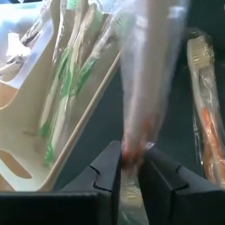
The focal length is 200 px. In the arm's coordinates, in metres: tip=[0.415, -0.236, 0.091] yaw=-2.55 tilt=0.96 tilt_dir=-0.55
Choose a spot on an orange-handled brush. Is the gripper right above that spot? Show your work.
Orange-handled brush: pixel (212, 130)
Going straight down, the gripper lands at: (175, 174)
Gap right in the image: about 0.038 m
Gap up in the image: about 0.024 m
Image right, in the arm's axes = (cos(yaw), sin(yaw)) = (cos(-2.55), sin(-2.55)) = (-0.830, -0.558)
Image up, in the arm's axes = (-sin(yaw), cos(yaw)) = (0.558, -0.830)
Move = gap right * image right + gap up * image up = 0.038 * (-0.830, -0.558) + 0.024 * (0.558, -0.830) = (-0.018, -0.041) m
Goal = tip + move = (0.415, -0.236) + (-0.018, -0.041) = (0.397, -0.277) m
Distance to move = sqrt((-0.018)^2 + (-0.041)^2) = 0.045 m
Lined up (within 0.02 m)? 0.045 >= 0.02, so no
